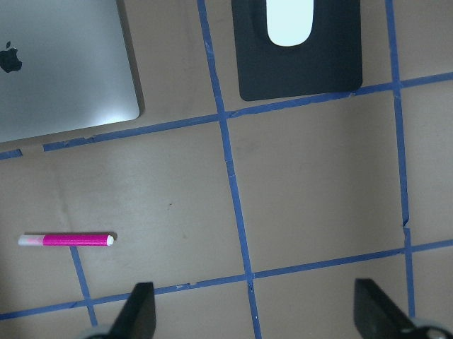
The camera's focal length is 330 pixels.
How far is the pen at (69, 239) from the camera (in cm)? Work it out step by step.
Actual size ≈ 13.7 cm
Edge pixels: (18, 240), (113, 239)
Size in pixels = √((113 − 18)² + (240 − 239)²) = 95 px
Depth = focal length × actual size ÷ size in pixels = 330 × 13.7 ÷ 95 = 47.6 cm
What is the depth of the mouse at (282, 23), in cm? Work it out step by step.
Actual size ≈ 5.7 cm
Edge pixels: (267, 23), (312, 23)
Size in pixels = 312 − 267 = 45 px
Depth = focal length × actual size ÷ size in pixels = 330 × 5.7 ÷ 45 = 41.8 cm
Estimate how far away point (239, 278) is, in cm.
49.3
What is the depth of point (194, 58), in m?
0.43
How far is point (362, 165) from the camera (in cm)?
46.2
